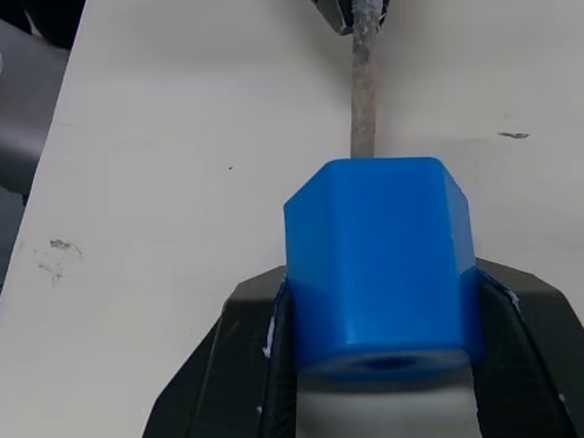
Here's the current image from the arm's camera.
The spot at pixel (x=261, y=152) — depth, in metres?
Roughly 0.117 metres.
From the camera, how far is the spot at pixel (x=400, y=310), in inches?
Roughly 2.9 inches.
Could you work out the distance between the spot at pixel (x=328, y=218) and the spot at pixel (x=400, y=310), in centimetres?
Roughly 1.7 centimetres.
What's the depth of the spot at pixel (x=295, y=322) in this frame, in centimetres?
Roughly 8.4 centimetres.
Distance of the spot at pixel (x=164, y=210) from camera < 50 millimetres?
No.
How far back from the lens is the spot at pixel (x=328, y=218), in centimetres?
Roughly 8.0 centimetres.
